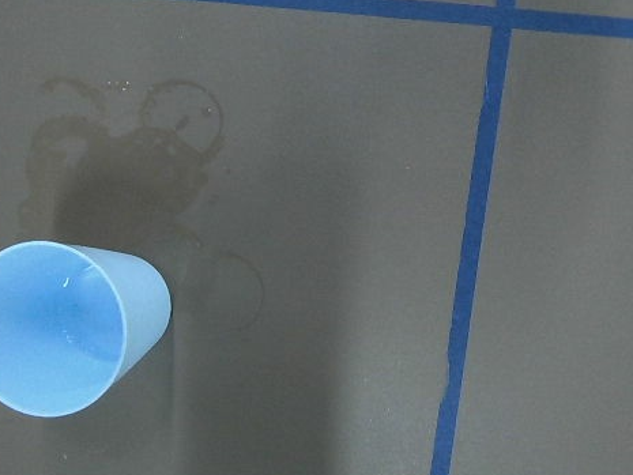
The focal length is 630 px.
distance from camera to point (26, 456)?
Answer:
0.37 m
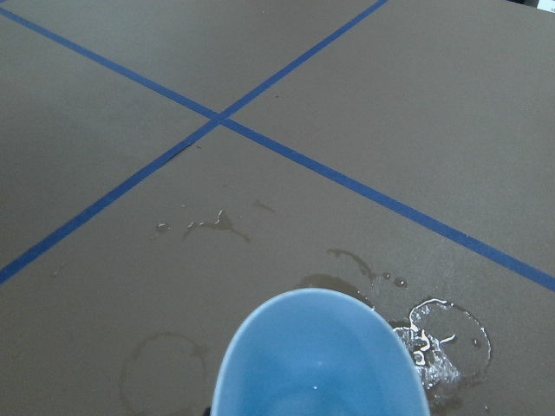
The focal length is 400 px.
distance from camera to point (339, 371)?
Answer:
0.17 m
